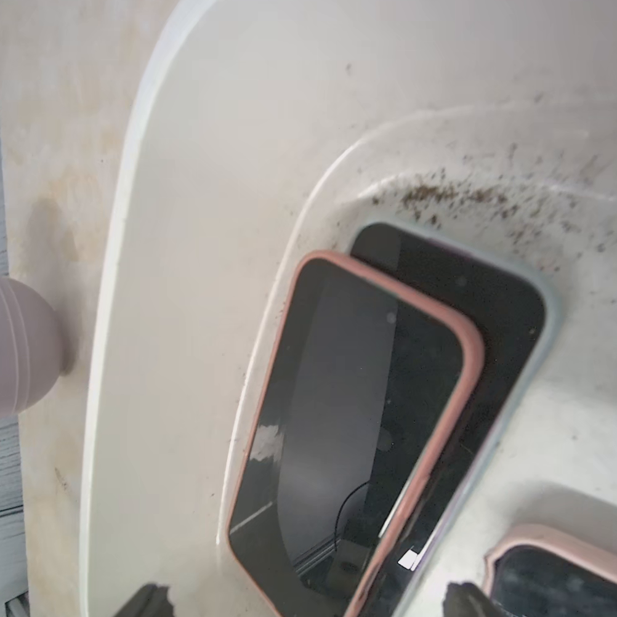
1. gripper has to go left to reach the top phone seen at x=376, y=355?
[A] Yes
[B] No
B
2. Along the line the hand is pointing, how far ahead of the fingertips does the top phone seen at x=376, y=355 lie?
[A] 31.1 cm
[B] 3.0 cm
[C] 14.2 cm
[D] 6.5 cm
D
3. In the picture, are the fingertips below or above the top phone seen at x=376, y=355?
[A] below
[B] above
A
